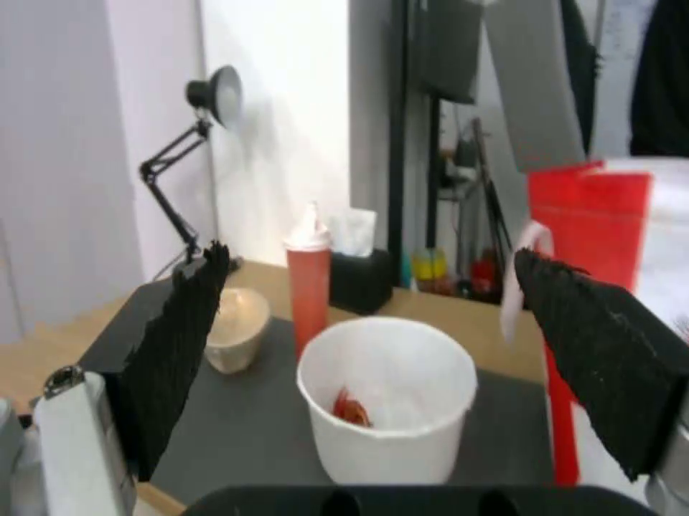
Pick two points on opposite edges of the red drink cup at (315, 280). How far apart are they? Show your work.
True size ≈ 6.7 cm
Opposite edges: (290, 283), (329, 279)
Size in the image = √((329 − 290)² + (283 − 279)²) = 39 px
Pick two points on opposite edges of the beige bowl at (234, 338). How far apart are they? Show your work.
True size ≈ 17.1 cm
Opposite edges: (224, 373), (250, 289)
Size in the image = √((250 − 224)² + (373 − 289)²) = 88 px
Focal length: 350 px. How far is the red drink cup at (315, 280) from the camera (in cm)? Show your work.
Distance = focal length × true size ÷ size in the image = 350 × 6.7 ÷ 39 = 60.1 cm
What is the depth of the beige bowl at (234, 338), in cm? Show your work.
Distance = focal length × true size ÷ size in the image = 350 × 17.1 ÷ 88 = 68.0 cm
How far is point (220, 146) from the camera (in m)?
1.193
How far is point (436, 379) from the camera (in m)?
0.518
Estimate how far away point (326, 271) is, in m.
0.615
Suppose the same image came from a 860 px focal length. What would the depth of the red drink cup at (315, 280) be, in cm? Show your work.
Distance = focal length × true size ÷ size in the image = 860 × 6.7 ÷ 39 = 147.7 cm
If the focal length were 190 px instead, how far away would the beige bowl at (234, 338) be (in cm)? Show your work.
Distance = focal length × true size ÷ size in the image = 190 × 17.1 ÷ 88 = 36.9 cm
